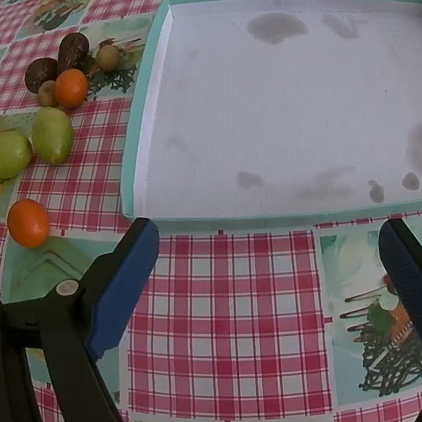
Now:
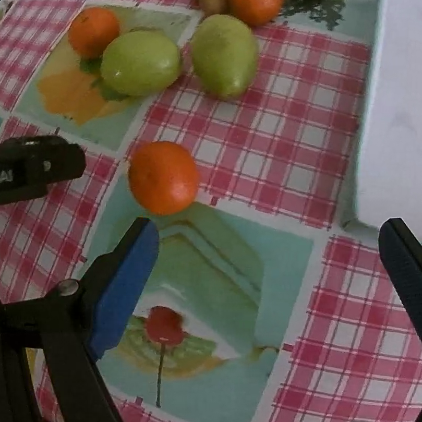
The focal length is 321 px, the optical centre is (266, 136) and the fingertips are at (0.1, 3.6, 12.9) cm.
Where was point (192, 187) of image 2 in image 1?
[41, 223]
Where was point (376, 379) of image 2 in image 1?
[196, 337]
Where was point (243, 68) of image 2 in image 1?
[60, 141]
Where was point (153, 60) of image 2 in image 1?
[11, 150]
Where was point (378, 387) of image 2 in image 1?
[201, 344]
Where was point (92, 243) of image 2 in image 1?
[1, 281]
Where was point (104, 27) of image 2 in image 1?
out of view
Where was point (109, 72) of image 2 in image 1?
out of view
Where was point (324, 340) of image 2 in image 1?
[147, 312]
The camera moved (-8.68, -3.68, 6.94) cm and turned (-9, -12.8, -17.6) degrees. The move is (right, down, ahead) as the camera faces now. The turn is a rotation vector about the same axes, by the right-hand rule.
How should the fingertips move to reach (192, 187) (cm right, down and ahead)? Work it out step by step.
In image 1: (41, 223)
Lens distortion: large, but it has little effect on this depth
Without the rotation = (41, 223) rotated by (9, 12.8, 17.6) degrees = (130, 112)
Shift in y = 112 − 187 = -75 px
Pixels from centre = 112 − 136 = -24 px
Depth = (focal length × move down − pixels from centre × move ahead) ÷ shift = (321 × (-3.68) − (-24) × 6.94) ÷ (-75) = (-1181.28 − (-166.56)) ÷ (-75) = -1014.72 ÷ (-75) = 13.5 cm
Right of the camera = (x − centre x) × depth ÷ focal length = (192 − 266) × 13.5 ÷ 321 = -3.1 cm
Down from the camera = (y − centre y) × depth ÷ focal length = (187 − 136) × 13.5 ÷ 321 = 2.1 cm
From the fingertips = (right, down, depth) − fingertips = (-3.1, 2.1, 13.5) − (0.1, 3.6, 12.9) = (-3.2, -1.5, 0.6) cm
Between the fingers? maybe
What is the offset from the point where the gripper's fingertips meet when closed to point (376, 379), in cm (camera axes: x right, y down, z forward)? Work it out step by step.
In image 1: (196, 337)
Lens distortion: too large to triangulate
Depth ≈ 11.6 cm
Right of the camera ≈ 5.4 cm
Down from the camera ≈ 11.9 cm
From the fingertips = (right, down, depth) − fingertips = (5.4, 11.9, 11.6) − (0.1, 3.6, 12.9) = (5.3, 8.3, -1.3) cm
Between the fingers? no
